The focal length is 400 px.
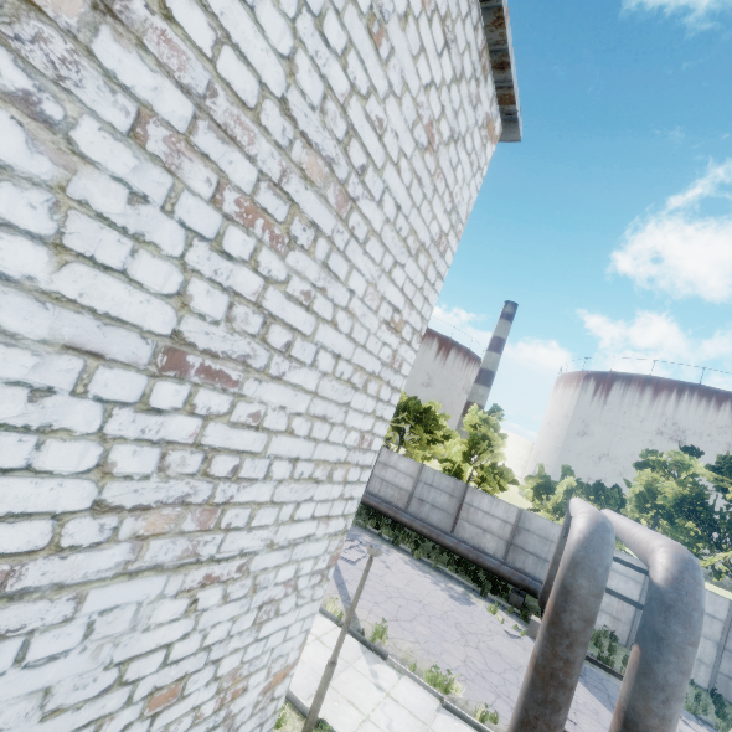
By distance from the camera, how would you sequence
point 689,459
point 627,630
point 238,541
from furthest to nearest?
point 689,459 → point 627,630 → point 238,541

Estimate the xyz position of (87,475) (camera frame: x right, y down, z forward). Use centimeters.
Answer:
(-184, 73, 268)

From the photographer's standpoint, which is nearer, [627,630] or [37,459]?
[37,459]

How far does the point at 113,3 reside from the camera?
210 centimetres

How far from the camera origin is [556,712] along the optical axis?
16.3 feet

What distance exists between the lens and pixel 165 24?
2.32 meters

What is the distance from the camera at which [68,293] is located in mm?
2302

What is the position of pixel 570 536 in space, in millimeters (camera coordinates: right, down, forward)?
(2936, 2451, 5667)

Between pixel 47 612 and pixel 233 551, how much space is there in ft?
5.30

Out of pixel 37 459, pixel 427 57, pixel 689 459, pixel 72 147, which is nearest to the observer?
pixel 72 147

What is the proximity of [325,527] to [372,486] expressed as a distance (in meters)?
19.7

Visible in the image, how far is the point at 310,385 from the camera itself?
4.40 m

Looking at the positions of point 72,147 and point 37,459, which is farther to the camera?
point 37,459

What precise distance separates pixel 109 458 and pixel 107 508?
38 centimetres

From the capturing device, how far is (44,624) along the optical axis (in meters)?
2.72

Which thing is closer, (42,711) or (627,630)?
(42,711)

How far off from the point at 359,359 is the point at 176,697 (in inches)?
156

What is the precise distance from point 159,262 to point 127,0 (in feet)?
4.53

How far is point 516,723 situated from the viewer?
5.15m

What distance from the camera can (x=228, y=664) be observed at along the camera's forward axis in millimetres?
4577

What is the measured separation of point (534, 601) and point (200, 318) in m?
21.7

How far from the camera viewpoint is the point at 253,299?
11.2 feet

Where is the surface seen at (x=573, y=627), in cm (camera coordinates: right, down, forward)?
(267, 335, 508)
